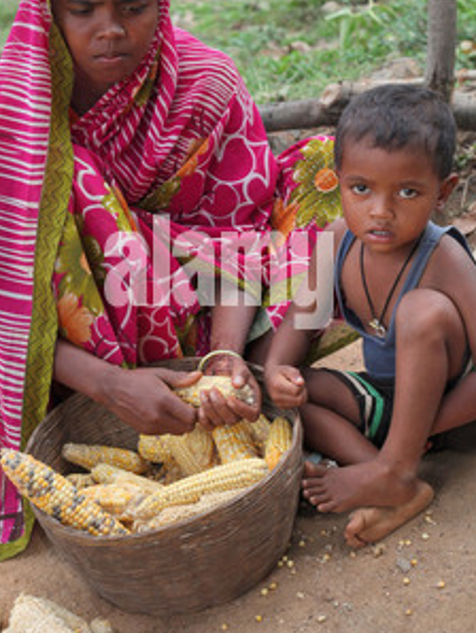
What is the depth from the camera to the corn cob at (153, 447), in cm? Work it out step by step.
Opposite edges: (137, 450), (170, 450)
True size across the line of sight ~ 9.6 cm
Size in the image = 170 - 137 = 33 px
Focal length ~ 940 px
Depth = focal length * true size / size in the image = 940 * 9.6 / 33 = 273.5 cm
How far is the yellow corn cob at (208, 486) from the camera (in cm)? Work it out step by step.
Opposite edges: (135, 509), (267, 468)
True size across the line of sight ~ 35.4 cm
Size in the image = sqrt((267 - 135)**2 + (509 - 468)**2) = 138 px
Depth = focal length * true size / size in the image = 940 * 35.4 / 138 = 241.1 cm
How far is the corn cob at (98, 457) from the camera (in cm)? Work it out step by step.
Opposite edges: (62, 456), (144, 462)
True size across the line of sight ~ 24.2 cm
Size in the image = sqrt((144 - 62)**2 + (462 - 456)**2) = 82 px
Depth = focal length * true size / size in the image = 940 * 24.2 / 82 = 277.4 cm
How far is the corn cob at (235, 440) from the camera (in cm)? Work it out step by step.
Opposite edges: (215, 446), (253, 438)
True size across the line of sight ~ 10.8 cm
Size in the image = sqrt((253 - 215)**2 + (446 - 438)**2) = 39 px
Depth = focal length * true size / size in the image = 940 * 10.8 / 39 = 260.3 cm
